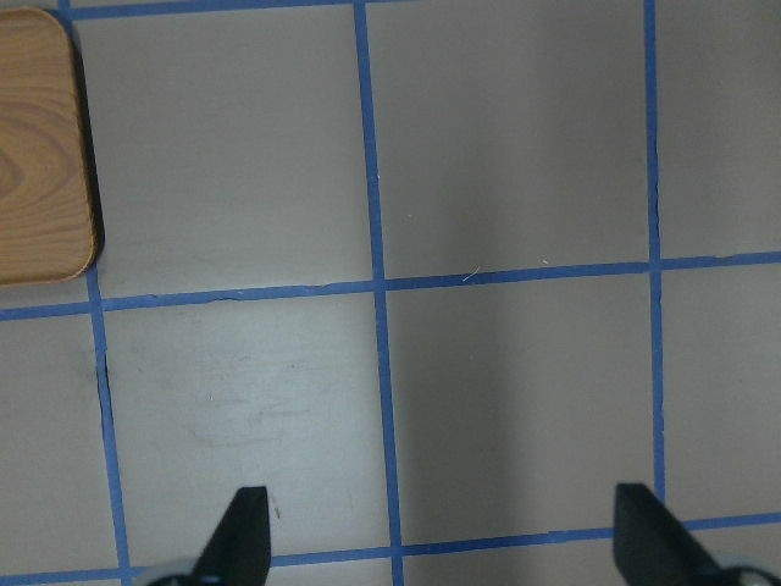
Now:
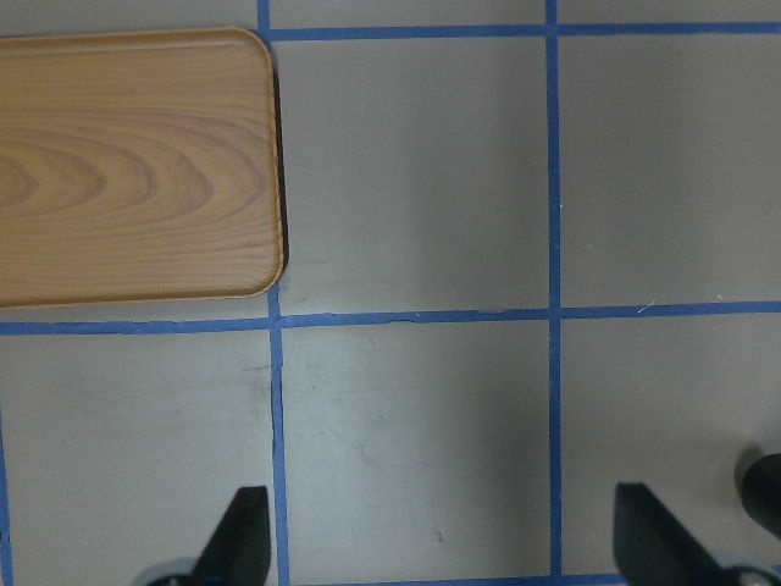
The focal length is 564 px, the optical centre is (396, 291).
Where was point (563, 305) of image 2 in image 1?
[387, 277]
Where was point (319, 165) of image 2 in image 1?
[129, 145]
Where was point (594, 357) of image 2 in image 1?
[422, 327]
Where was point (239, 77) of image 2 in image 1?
[41, 58]
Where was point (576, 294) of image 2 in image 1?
[400, 265]
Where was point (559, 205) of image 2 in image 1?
[377, 176]
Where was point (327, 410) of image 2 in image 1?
[155, 392]
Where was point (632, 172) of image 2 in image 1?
[449, 140]
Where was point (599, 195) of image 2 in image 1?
[417, 164]
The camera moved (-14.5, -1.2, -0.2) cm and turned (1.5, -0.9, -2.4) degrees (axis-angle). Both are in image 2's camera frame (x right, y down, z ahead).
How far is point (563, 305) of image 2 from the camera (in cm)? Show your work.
In image 1: (387, 277)
Lens distortion: small
Corrected for the turn = (387, 277) rotated by (-1.5, 0.9, 2.4) degrees = (396, 292)
Shift in x = 396 - 563 = -167 px
Pixels from centre = 396 - 396 = 0 px
Depth = (focal length × move right - pixels from centre × move ahead) / shift = (564 × (-14.5) - 0 × (-0.2)) / (-167) = (-8178 - 0) / (-167) = -8178 / (-167) = 49.0 cm
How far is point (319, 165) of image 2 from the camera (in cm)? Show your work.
In image 1: (129, 145)
Lens distortion: small
Corrected for the turn = (129, 145) rotated by (-1.5, 0.9, 2.4) degrees = (147, 151)
Shift in x = 147 - 319 = -172 px
Pixels from centre = 147 - 396 = -249 px
Depth = (focal length × move right - pixels from centre × move ahead) / shift = (564 × (-14.5) - (-249) × (-0.2)) / (-172) = (-8178 - 49.8) / (-172) = -8227.8 / (-172) = 47.8 cm
